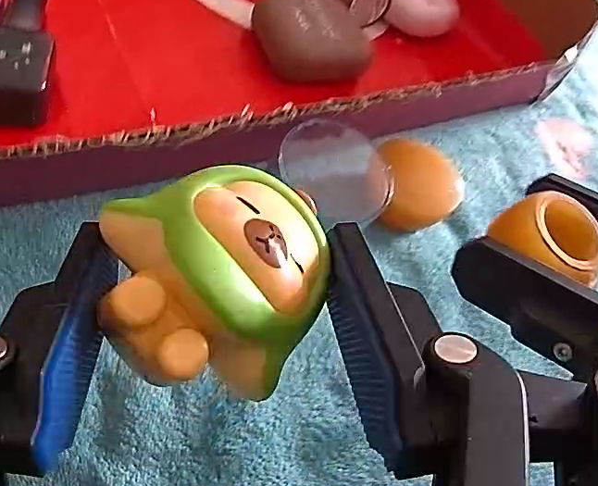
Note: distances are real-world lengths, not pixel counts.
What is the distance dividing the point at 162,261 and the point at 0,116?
0.12 m

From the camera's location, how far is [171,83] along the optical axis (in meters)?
0.21

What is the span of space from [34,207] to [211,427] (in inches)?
3.49

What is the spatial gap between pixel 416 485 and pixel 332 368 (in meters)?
0.05

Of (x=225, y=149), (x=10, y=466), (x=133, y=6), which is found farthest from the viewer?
(x=133, y=6)

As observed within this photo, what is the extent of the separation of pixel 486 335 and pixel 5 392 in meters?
0.16

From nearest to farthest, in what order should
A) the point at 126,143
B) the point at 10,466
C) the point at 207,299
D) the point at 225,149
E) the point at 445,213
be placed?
the point at 10,466 → the point at 207,299 → the point at 126,143 → the point at 225,149 → the point at 445,213

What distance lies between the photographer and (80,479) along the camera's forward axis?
0.13 m

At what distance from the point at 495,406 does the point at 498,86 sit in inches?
7.45

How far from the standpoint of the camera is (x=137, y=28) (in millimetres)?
227

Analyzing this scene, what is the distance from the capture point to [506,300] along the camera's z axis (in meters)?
0.14

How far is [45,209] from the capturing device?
171 millimetres

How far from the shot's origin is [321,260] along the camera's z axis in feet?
0.38

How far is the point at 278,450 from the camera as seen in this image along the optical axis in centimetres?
15.4

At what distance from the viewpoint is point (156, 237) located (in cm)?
10.1

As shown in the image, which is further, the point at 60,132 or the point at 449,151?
the point at 449,151

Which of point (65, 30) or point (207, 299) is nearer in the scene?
point (207, 299)

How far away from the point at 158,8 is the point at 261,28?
0.165ft

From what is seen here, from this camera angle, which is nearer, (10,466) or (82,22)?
(10,466)

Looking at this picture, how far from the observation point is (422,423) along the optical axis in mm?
81

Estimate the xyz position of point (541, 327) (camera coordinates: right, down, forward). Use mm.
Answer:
(57, 23, 127)

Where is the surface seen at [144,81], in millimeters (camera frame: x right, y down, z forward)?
(-60, -62, 211)

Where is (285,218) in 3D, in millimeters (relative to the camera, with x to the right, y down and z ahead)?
(-3, -5, 111)
